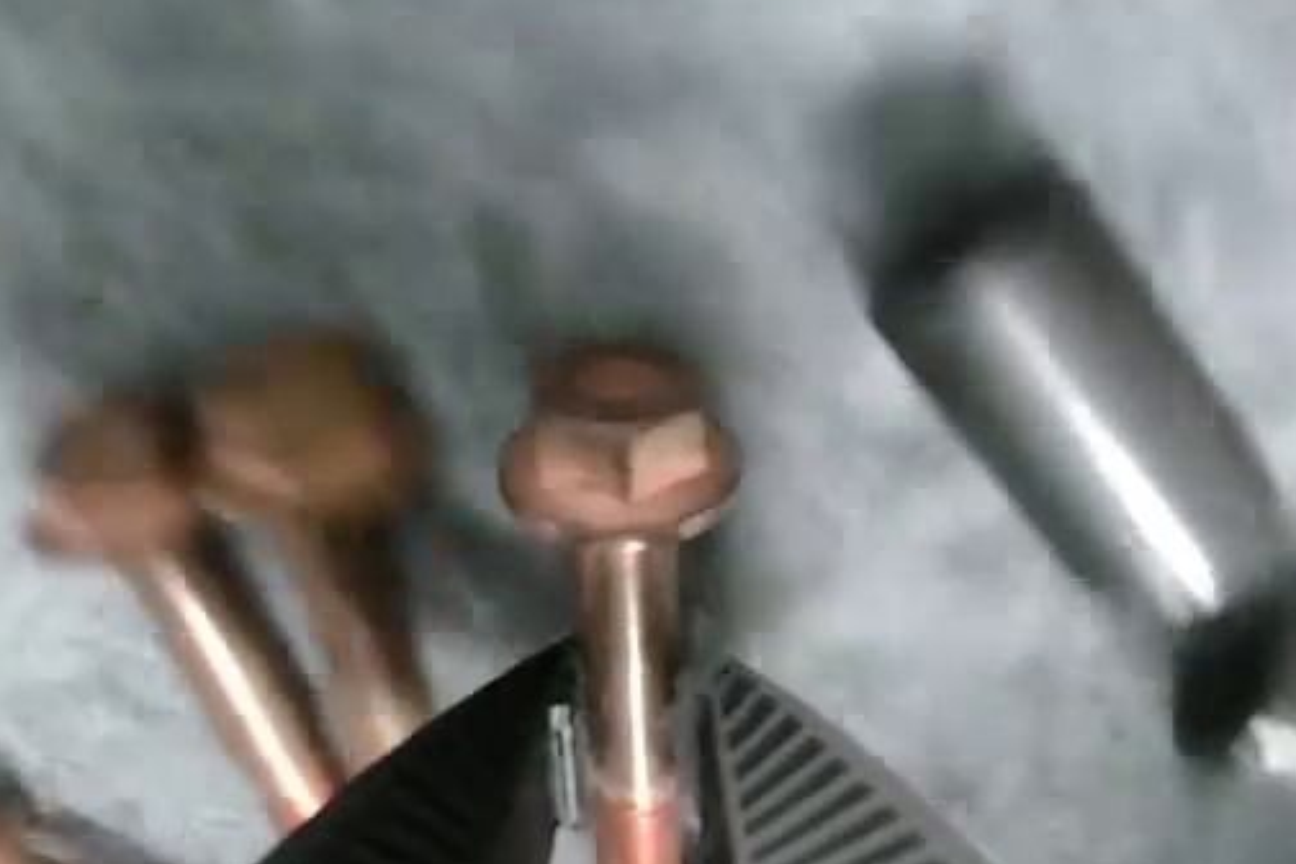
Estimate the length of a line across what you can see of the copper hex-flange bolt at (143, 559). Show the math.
Actual span ≈ 4.4 cm
Endpoints: (74, 414), (242, 766)
Apparent span = √((242 - 74)² + (766 - 414)²) = 390 px
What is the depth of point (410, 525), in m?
0.122
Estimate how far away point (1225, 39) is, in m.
0.088
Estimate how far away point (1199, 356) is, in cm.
10.2
